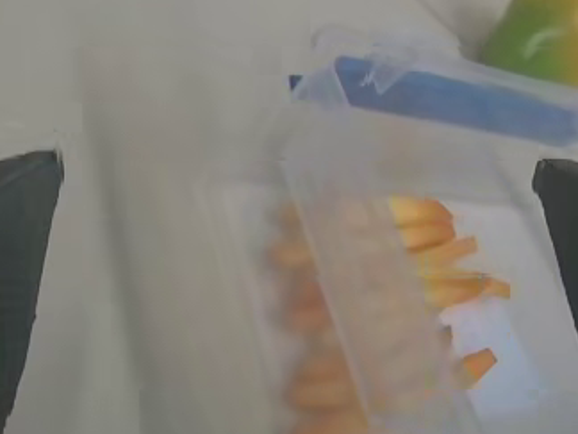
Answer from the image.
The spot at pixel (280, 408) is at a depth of 8.5 inches.
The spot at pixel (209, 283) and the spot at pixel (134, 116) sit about 2.6 inches from each other.
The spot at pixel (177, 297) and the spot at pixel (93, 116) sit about 2.7 inches from each other.
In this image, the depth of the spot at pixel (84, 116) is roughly 9.2 inches.
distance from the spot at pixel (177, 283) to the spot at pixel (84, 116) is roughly 2.6 inches
